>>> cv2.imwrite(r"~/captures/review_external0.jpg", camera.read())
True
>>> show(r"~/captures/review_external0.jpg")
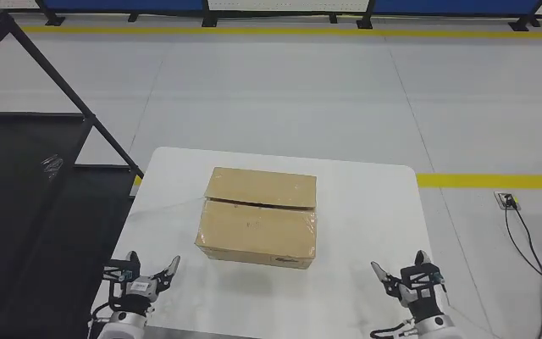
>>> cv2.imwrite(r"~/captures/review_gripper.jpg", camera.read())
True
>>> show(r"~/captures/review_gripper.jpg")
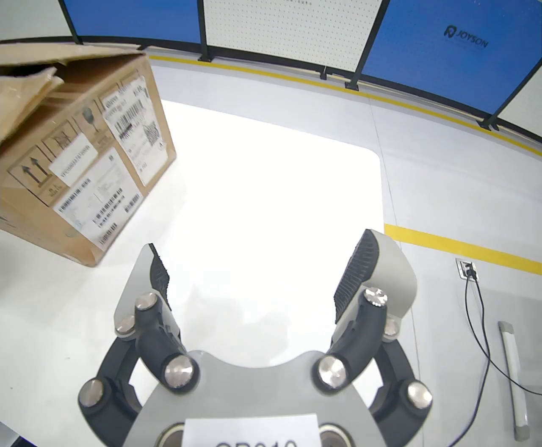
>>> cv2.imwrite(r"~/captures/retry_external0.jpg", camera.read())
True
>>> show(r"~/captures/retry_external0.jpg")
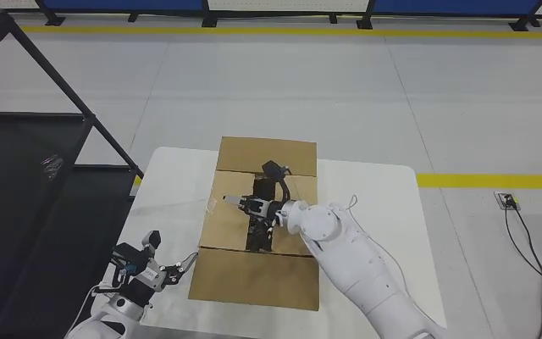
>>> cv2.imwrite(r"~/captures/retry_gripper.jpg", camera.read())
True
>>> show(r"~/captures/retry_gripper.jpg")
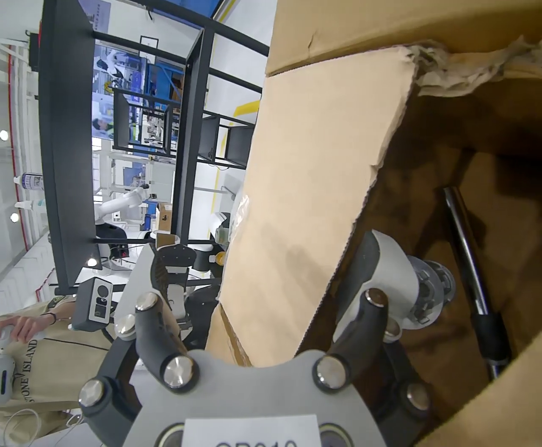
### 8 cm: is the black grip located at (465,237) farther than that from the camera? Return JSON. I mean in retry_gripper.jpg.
{"result": true}

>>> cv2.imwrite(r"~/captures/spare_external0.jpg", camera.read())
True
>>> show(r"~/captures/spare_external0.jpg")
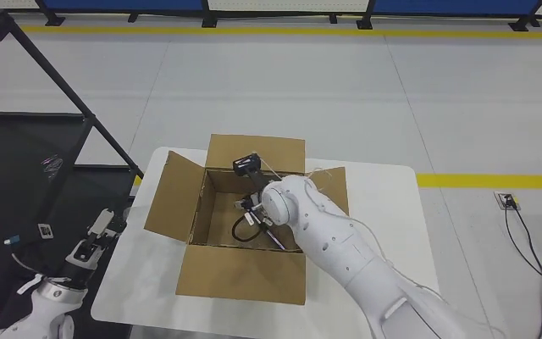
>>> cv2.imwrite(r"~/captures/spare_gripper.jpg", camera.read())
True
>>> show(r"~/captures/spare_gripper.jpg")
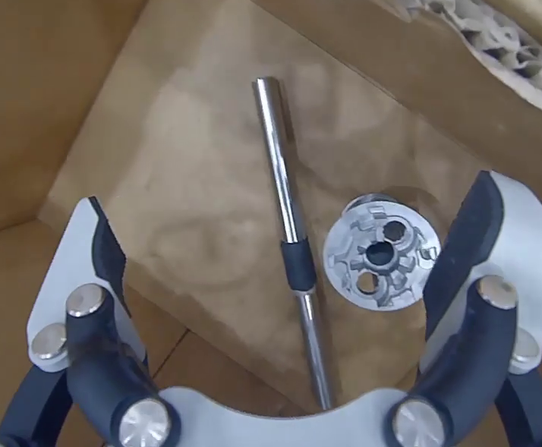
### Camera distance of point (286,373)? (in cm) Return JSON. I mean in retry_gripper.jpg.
{"result_cm": 6}

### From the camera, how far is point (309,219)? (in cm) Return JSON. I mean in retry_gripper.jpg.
{"result_cm": 11}

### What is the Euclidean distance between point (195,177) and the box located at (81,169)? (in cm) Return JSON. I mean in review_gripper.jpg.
{"result_cm": 17}

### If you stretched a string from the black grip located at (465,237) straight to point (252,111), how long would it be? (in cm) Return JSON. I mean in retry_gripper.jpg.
{"result_cm": 187}

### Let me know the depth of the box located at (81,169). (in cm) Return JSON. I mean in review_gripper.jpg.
{"result_cm": 20}

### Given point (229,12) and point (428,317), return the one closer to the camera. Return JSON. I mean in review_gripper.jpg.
{"result": "point (428,317)"}

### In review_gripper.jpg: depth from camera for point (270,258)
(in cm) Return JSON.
{"result_cm": 29}

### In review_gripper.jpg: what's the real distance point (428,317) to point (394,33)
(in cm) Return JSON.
{"result_cm": 221}

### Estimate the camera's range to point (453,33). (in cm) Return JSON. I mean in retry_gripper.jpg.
{"result_cm": 5}

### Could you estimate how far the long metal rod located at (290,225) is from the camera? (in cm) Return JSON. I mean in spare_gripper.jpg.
{"result_cm": 23}

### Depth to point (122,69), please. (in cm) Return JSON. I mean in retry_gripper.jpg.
{"result_cm": 233}

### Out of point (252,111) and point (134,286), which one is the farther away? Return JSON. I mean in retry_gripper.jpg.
{"result": "point (252,111)"}

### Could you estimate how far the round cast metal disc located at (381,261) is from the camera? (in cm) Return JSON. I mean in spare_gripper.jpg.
{"result_cm": 22}

